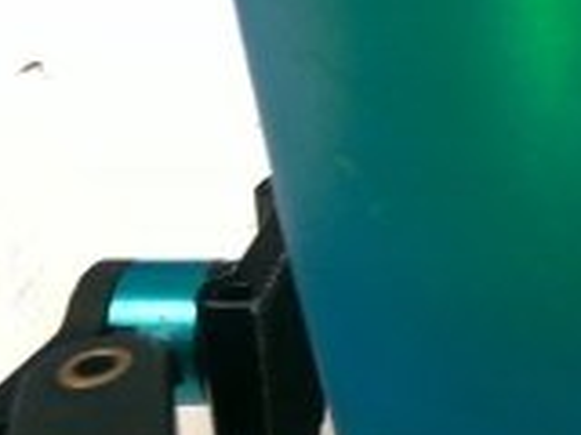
Q: how much deeper in the frame is the point at column 201, row 12 than the point at column 237, row 132
Give it in cm. Leave out the unit.
A: 5
Q: how much deeper in the frame is the point at column 34, row 30 than the point at column 63, row 222
Give it in cm. Leave out the unit.
A: 8
Q: Tell me how far into the scene the point at column 241, row 59 sits, measured from the camera. Give it in cm. Leave out the unit.
A: 27
Q: Tell me the distance from the viewpoint to the point at column 103, row 81. Give it in cm. Leave out the unit.
A: 27
